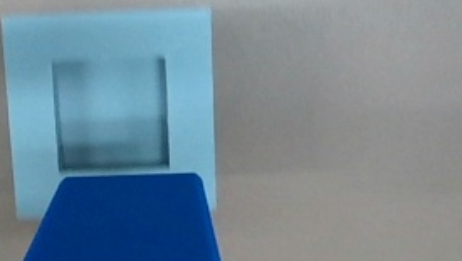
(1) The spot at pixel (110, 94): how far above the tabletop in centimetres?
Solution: about 7.3 cm
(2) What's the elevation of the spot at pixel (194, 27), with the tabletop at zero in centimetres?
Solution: about 7.9 cm
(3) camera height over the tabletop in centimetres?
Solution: about 36.1 cm
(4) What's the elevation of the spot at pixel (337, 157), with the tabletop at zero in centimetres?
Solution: about 0.0 cm
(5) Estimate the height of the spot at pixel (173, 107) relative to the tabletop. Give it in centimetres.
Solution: about 8.0 cm
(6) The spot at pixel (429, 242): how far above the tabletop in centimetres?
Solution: about 0.0 cm
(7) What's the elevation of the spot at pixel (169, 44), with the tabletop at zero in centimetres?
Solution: about 7.9 cm
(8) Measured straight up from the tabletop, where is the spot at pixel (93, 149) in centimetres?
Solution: about 7.3 cm
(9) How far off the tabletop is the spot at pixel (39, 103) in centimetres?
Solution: about 8.0 cm
